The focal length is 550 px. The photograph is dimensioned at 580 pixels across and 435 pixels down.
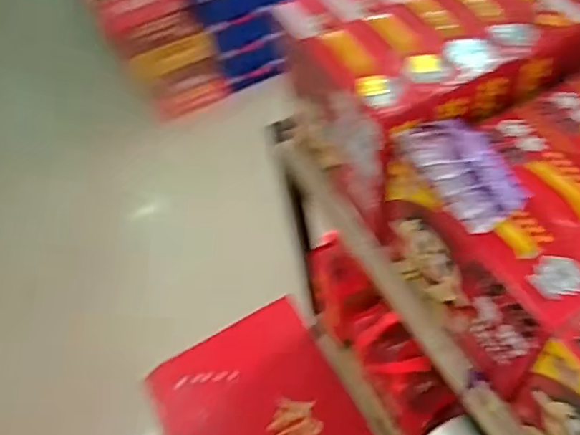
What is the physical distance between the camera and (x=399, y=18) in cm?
73.0

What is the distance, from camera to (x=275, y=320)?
164.5 cm

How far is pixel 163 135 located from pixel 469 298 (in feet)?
5.968

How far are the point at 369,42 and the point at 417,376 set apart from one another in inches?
26.05

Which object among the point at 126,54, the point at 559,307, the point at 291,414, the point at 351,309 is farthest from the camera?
the point at 126,54

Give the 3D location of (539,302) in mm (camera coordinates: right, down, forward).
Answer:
(254, 86, 534)

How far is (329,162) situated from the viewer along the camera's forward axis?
82.8 cm

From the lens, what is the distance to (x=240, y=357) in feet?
5.335

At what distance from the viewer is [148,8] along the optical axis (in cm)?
204.0

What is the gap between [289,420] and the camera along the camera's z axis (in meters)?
1.523

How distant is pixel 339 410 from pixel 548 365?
1074mm

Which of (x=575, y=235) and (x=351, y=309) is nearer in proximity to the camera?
(x=575, y=235)

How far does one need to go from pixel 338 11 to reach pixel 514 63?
24.6cm

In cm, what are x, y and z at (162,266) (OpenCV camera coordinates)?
(-50.0, 19.7, 234.6)

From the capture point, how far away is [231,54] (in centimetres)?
207.6

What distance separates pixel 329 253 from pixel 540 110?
2.190 feet

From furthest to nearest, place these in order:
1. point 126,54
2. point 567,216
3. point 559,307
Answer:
point 126,54 > point 567,216 > point 559,307

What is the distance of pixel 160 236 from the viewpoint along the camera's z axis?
2369 mm

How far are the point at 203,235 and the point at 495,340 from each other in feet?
5.915

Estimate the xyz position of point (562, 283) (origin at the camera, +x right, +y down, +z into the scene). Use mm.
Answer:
(283, 69, 543)

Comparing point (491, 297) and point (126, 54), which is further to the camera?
point (126, 54)

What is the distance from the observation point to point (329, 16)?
750mm

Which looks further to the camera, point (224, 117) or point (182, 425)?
point (224, 117)
